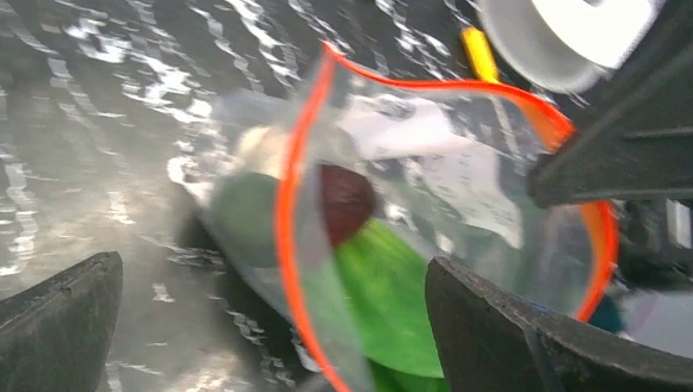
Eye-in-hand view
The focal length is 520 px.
I need to know if the surface at column 438, row 38 is closer than 0.3 m to the camera.
(A) Yes
(B) No

(B)

Work out how far the surface at column 643, row 100 is from the camera's viewpoint.
(A) 0.087 m
(B) 0.040 m
(C) 0.415 m
(D) 0.189 m

(D)

Looking at this photo, what's the depth of the surface at column 514, row 166?
(A) 0.046 m
(B) 0.220 m
(C) 0.100 m
(D) 0.484 m

(B)

Depth ordering question: the surface at column 521, row 107 in front of the surface at column 372, row 39 relative to the camera?
(A) No
(B) Yes

(B)

Taking depth into account, what's the distance between the surface at column 514, row 166 and the surface at column 438, row 38?
(A) 0.385 m
(B) 0.195 m

(A)

